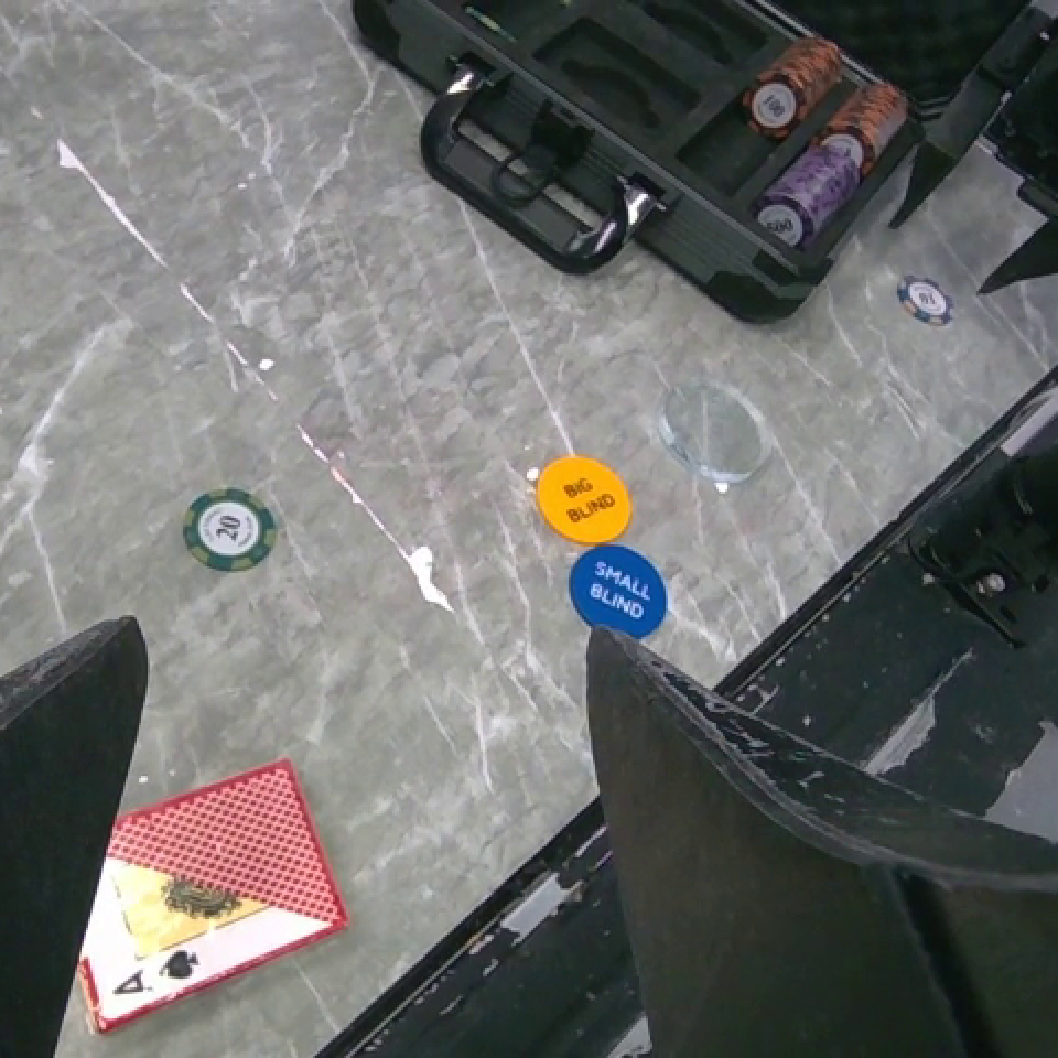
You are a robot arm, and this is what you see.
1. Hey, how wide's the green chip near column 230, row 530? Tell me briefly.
Roughly 4.1 cm.
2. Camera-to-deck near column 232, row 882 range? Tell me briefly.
33.6 cm from the camera.
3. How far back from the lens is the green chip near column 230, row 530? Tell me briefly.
42.1 cm, roughly.
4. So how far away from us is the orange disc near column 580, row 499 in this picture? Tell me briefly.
Somewhere near 47.2 cm.
